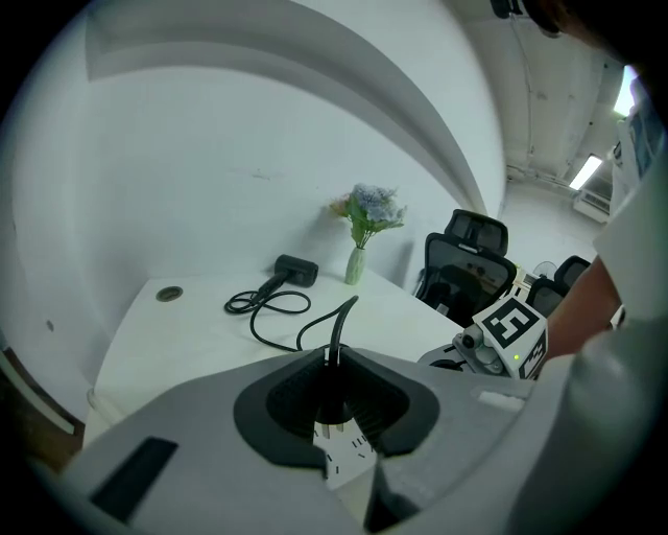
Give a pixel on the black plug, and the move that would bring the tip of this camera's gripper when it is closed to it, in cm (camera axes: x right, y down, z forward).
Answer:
(329, 395), offset (-1.1, 3.9, -1.5)

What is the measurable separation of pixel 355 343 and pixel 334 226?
41.7cm

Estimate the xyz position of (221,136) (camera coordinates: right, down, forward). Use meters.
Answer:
(-0.286, -0.334, 0.282)

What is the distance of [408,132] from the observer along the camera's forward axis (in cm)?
58.7

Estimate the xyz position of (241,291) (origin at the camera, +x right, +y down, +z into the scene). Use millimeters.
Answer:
(-239, 63, 374)

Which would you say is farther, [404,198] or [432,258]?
[432,258]

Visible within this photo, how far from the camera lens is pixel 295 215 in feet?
1.586

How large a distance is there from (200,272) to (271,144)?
41.8 centimetres

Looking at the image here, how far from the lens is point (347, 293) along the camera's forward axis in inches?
19.14

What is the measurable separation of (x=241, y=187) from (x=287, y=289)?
12.23 inches

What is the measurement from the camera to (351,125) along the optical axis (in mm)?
449

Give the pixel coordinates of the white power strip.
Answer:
[351, 460]

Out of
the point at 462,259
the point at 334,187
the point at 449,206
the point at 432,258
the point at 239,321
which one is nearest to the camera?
the point at 239,321

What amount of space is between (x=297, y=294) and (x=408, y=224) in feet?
2.457

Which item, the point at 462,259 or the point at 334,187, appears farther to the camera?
the point at 462,259

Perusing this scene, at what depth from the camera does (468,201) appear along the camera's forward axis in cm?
132.5

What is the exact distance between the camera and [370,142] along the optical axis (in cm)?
51.4

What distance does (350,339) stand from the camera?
1.002 feet

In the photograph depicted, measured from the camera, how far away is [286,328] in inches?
11.76
